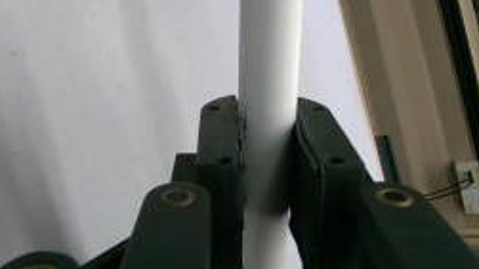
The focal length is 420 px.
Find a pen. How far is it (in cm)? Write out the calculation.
Location: (271, 67)
Opposite edges: (239, 103), (296, 105)
Apparent size = sqrt((296 - 239)**2 + (105 - 103)**2) = 57 px
Physical size ~ 1.2 cm
Distance from the camera = focal length * physical size / apparent size = 420 * 1.2 / 57 = 8.8 cm
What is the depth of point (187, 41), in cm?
20.6
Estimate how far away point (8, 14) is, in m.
0.129
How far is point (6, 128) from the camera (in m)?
0.121
